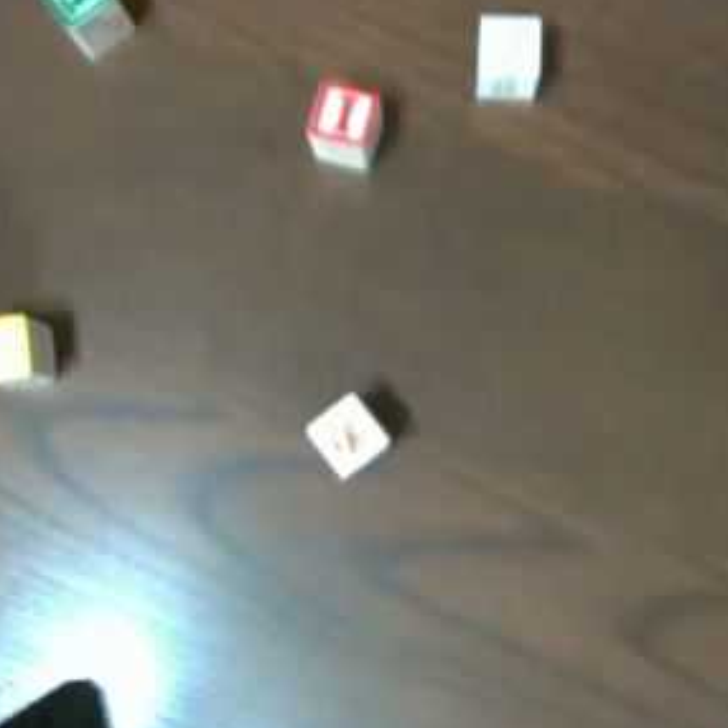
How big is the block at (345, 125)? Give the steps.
Real span ≈ 3.8 cm
Opposite edges: (336, 163), (355, 86)
Span in the image = √((355 − 336)² + (163 − 86)²) = 79 px
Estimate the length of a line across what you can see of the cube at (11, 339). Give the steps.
Real span ≈ 3.5 cm
Opposite edges: (11, 314), (11, 385)
Span in the image = 385 − 314 = 71 px
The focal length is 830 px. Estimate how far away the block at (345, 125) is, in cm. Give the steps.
Distance = focal length × real span ÷ span in the image = 830 × 3.8 ÷ 79 = 39.9 cm
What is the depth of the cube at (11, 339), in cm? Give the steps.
Distance = focal length × real span ÷ span in the image = 830 × 3.5 ÷ 71 = 40.9 cm
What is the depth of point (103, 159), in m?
0.440
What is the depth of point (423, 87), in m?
0.439
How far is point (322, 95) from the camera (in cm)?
40.8
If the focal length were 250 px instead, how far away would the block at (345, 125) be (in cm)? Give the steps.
Distance = focal length × real span ÷ span in the image = 250 × 3.8 ÷ 79 = 12.0 cm
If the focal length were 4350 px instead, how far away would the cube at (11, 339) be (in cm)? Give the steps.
Distance = focal length × real span ÷ span in the image = 4350 × 3.5 ÷ 71 = 214.4 cm
